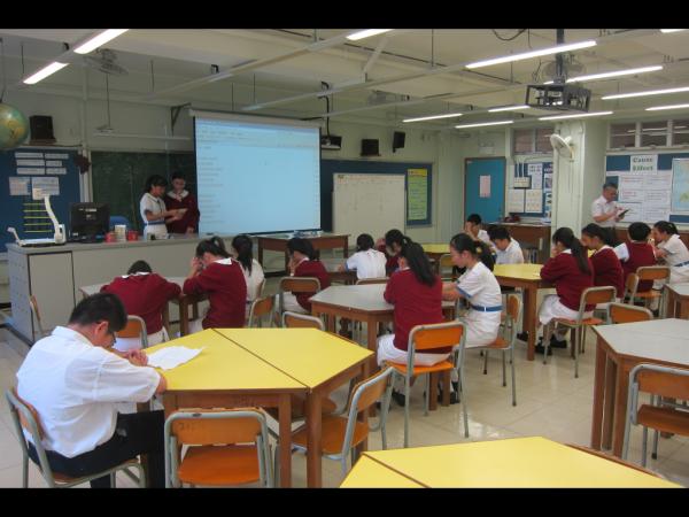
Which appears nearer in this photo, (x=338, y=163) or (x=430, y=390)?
(x=430, y=390)

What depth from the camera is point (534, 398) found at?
13.8ft

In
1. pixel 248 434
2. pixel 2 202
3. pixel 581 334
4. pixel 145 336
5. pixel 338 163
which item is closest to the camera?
pixel 248 434

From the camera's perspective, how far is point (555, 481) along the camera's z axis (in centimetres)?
165

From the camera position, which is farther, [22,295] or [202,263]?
[22,295]

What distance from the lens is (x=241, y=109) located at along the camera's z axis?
8391mm

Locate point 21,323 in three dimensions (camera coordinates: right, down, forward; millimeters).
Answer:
(-3214, 645, 5559)

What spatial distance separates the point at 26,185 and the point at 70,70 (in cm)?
159

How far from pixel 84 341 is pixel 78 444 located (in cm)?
40

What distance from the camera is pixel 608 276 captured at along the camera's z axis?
523cm

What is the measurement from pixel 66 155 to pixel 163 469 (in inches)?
238

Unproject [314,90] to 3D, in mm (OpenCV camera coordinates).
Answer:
(-514, -2842, 9445)

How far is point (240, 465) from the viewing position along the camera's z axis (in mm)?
2285

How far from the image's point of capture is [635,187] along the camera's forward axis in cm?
1004

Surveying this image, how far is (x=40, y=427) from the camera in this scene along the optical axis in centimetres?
213

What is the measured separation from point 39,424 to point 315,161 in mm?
7406

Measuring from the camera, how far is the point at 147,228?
22.3 feet

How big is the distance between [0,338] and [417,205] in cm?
812

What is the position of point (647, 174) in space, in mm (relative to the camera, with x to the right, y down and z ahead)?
(5341, -1490, 9867)

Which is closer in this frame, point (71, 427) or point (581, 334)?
point (71, 427)

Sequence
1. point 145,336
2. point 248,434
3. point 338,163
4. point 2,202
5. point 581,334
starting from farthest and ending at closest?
point 338,163 > point 2,202 > point 581,334 > point 145,336 > point 248,434

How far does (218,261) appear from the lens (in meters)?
4.18

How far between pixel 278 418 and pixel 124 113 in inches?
263
